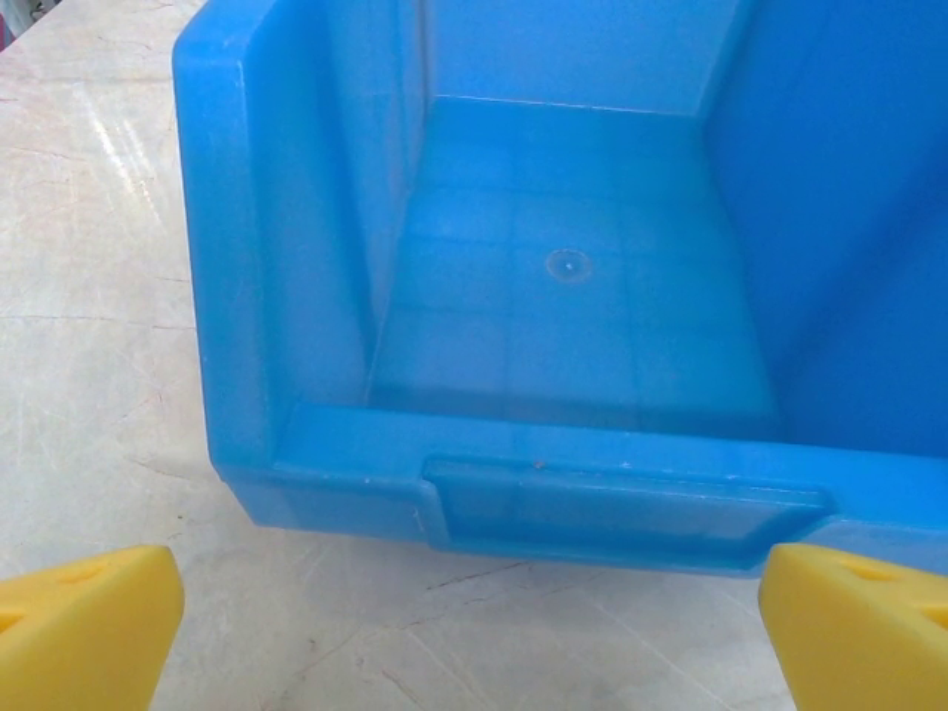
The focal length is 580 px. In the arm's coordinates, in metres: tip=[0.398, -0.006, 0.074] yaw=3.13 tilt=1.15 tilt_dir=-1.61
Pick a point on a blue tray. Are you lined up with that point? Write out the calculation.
Blue tray: pixel (239, 222)
Spot straight below the gripper: (454, 661)
Error right in the image ≈ -0.037 m
Error up in the image ≈ 0.042 m
Image right, in the arm's axes = (cos(yaw), sin(yaw)) = (cos(3.13), sin(3.13)) = (-1.000, 0.012)
Image up, in the arm's axes = (-sin(yaw), cos(yaw)) = (-0.012, -1.000)
Move = error right * image right + error up * image up = -0.037 * (-1.000, 0.012) + 0.042 * (-0.012, -1.000) = (0.036, -0.042) m
Target = tip + move = (0.398, -0.006) + (0.036, -0.042) = (0.434, -0.048) m
Distance to move = sqrt(0.036^2 + (-0.042)^2) = 0.055 m
Lined up (within 0.02 m)? 0.055 >= 0.02, so no
